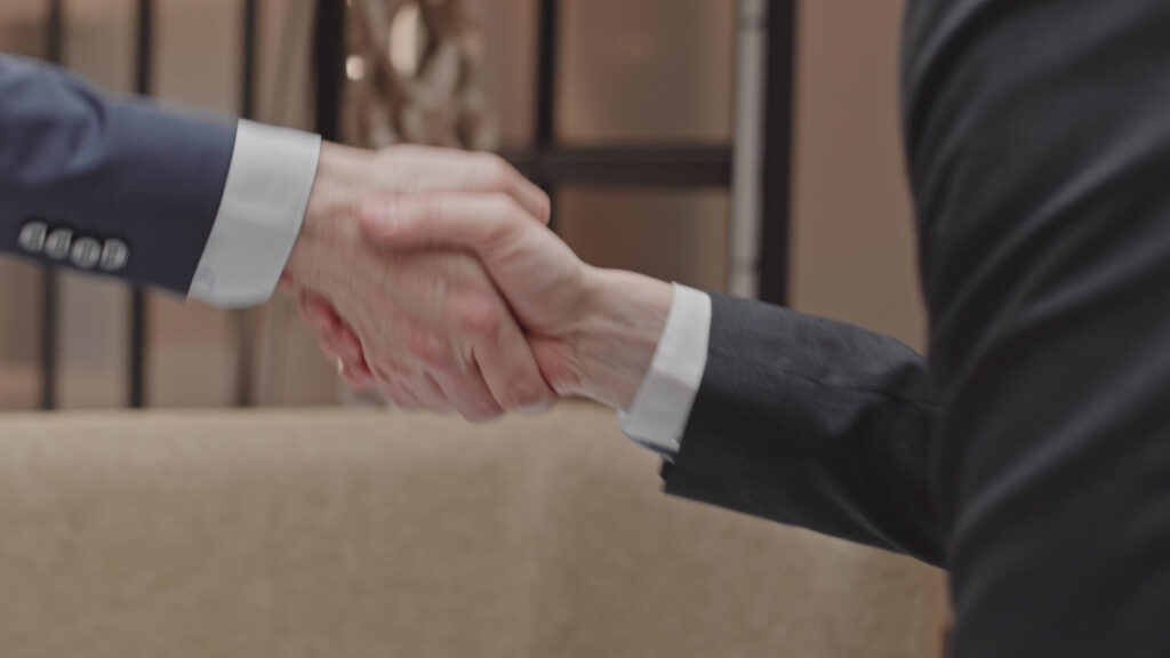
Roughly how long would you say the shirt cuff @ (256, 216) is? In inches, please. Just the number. 3.9
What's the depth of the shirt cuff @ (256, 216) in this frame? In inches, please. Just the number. 35.5
